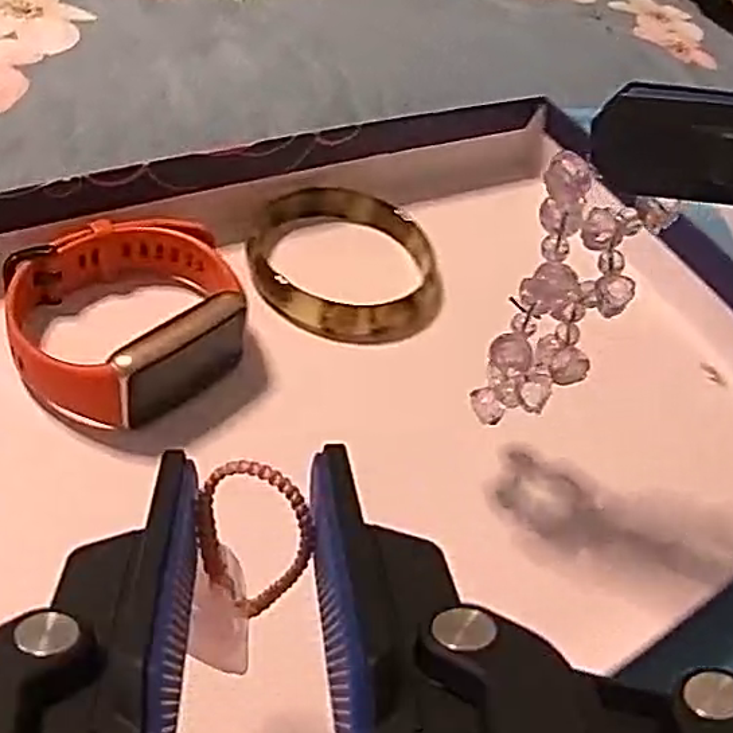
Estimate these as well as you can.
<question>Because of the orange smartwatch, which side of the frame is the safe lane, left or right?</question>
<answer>right</answer>
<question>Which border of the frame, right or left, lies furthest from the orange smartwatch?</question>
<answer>right</answer>
